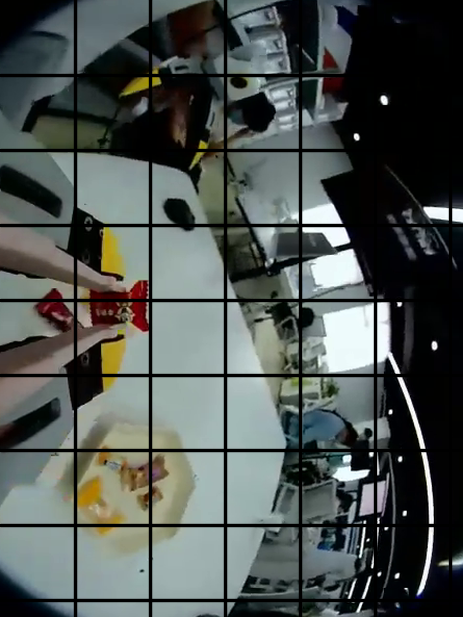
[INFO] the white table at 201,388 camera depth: 42.6 cm.
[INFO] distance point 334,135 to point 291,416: 495.3 cm.
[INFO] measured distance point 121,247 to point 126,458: 31.2 cm.
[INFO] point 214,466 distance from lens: 38.5 cm.
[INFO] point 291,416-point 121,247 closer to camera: Point 121,247.
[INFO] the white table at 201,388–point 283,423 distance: 192.5 cm.
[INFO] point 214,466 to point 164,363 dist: 26.2 cm.
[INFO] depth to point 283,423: 196.9 cm.
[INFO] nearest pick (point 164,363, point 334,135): Point 164,363.
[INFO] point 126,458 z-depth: 21.7 cm.
